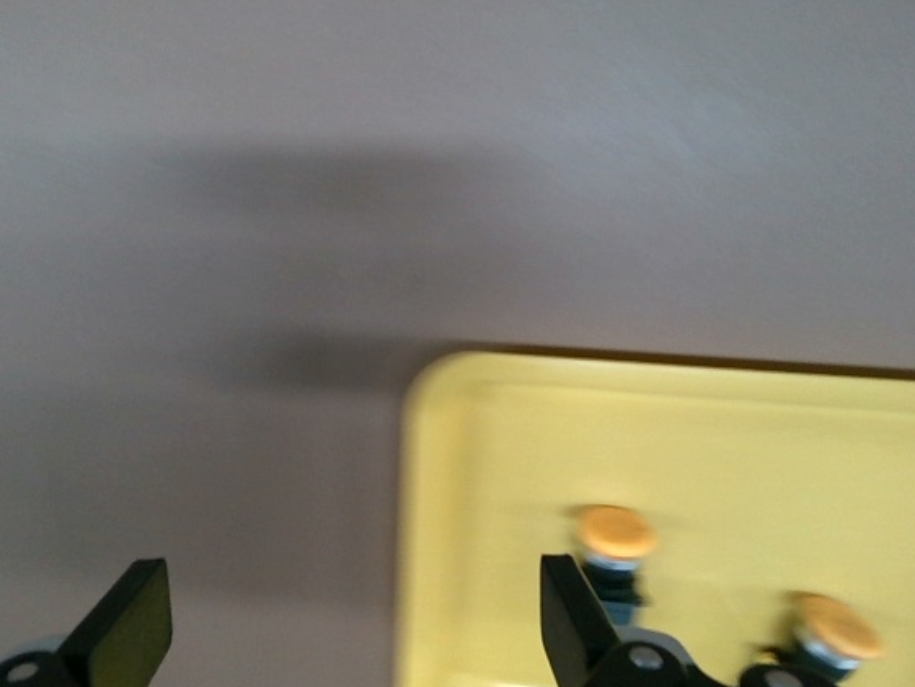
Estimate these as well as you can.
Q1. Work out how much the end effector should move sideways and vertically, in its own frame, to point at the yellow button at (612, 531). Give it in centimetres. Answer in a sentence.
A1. It's 12.8 cm to the right and 6.4 cm down in the gripper's frame.

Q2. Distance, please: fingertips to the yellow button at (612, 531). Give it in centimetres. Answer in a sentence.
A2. The yellow button at (612, 531) is located 21.9 cm from the end effector's fingertips.

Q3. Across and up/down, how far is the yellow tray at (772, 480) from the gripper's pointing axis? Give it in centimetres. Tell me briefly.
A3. Move 21.3 cm to the right and 3.7 cm down.

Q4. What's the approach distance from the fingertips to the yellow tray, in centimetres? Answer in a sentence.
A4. To be level with the yellow tray, the gripper must still advance 16.6 cm.

